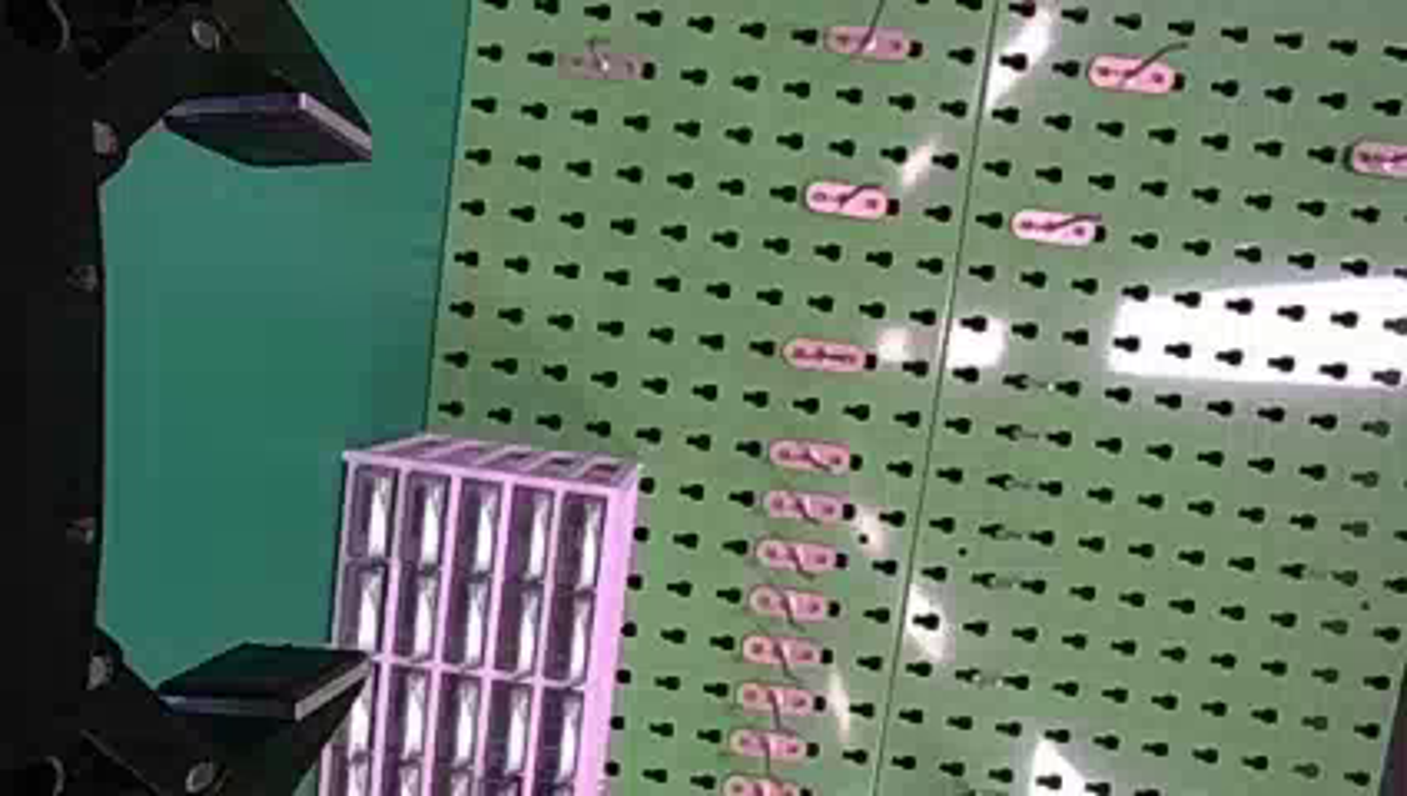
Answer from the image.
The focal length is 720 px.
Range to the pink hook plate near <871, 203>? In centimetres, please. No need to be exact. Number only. 68
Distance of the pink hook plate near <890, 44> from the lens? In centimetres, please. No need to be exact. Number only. 67
